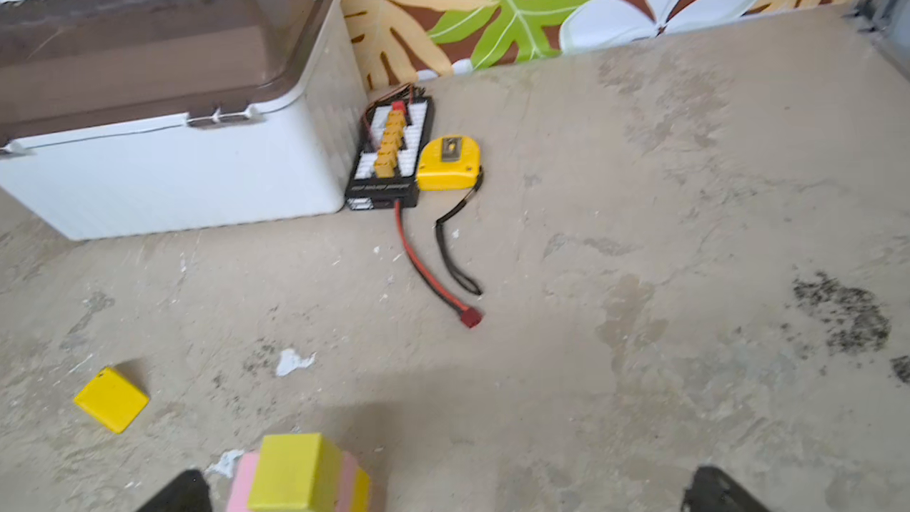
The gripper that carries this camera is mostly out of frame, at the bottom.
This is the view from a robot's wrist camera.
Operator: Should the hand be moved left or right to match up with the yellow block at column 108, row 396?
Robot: Left
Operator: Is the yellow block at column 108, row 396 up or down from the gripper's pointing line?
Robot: Down
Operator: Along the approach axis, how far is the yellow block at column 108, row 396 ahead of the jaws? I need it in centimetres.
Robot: 21.2cm
